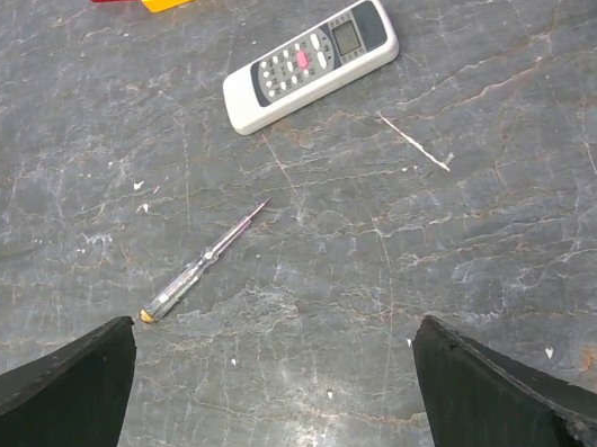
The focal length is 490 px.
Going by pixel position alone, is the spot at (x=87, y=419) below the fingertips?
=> Yep.
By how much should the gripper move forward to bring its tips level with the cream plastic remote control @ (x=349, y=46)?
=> I'd say 10.1 in.
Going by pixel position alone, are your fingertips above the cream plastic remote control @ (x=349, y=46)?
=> Nope.
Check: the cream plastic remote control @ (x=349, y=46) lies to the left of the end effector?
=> nope
